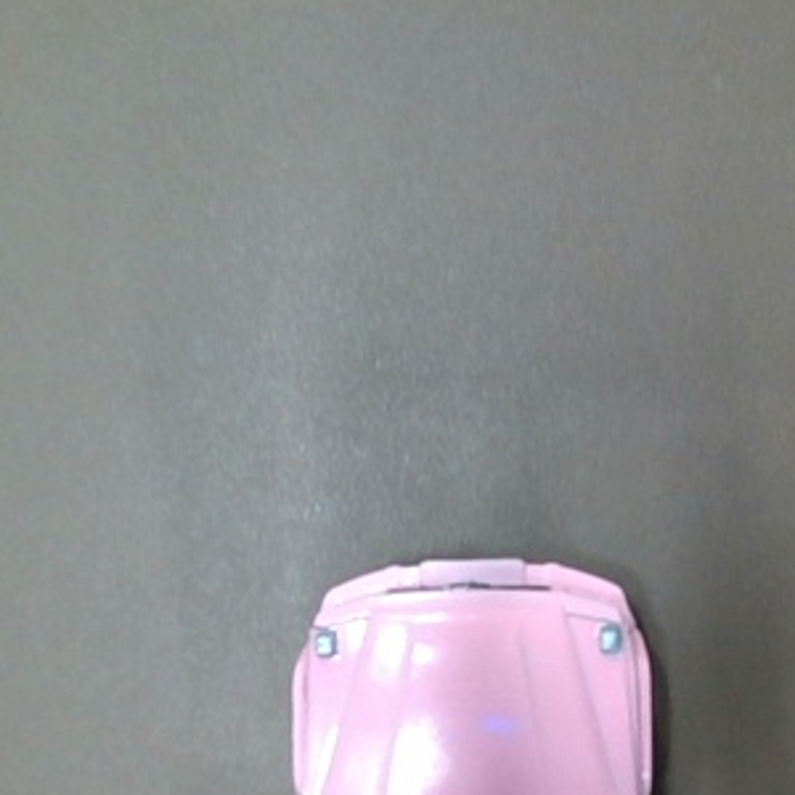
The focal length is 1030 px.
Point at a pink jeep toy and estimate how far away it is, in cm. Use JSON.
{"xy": [470, 695], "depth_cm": 13.7}
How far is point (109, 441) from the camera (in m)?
0.171
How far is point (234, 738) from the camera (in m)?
0.169
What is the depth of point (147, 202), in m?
0.172
